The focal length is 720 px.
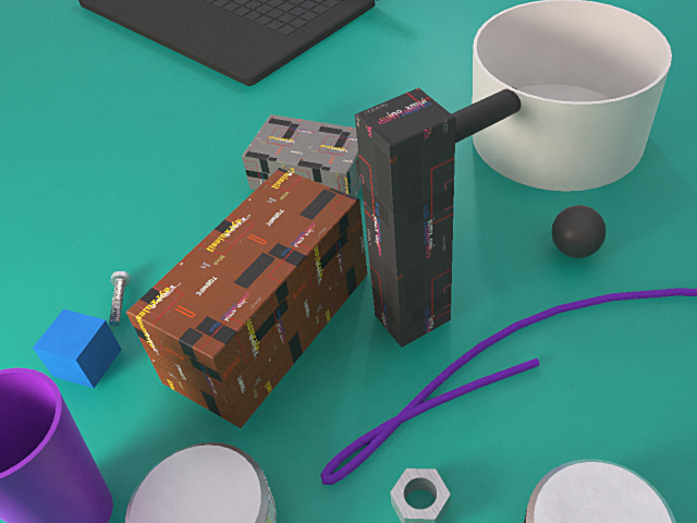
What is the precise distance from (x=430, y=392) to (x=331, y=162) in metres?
0.227

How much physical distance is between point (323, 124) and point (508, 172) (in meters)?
0.174

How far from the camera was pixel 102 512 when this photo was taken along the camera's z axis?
455 millimetres

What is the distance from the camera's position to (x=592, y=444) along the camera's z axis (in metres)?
0.468

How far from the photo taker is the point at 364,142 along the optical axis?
424 millimetres

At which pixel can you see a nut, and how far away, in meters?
[416,483], 0.452 meters

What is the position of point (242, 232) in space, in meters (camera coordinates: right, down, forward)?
(-0.074, -0.020, 0.511)

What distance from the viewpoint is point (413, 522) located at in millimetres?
434

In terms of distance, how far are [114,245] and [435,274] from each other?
0.298 metres

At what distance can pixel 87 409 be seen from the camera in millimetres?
525

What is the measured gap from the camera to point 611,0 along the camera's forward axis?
2.791 feet

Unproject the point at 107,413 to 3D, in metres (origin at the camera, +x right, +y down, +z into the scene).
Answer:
(-0.171, 0.108, 0.521)

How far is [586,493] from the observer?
1.347ft

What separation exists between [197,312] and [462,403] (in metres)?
0.191

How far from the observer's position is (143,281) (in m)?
0.605

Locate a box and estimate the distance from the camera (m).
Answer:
(304, 153), 0.636 m
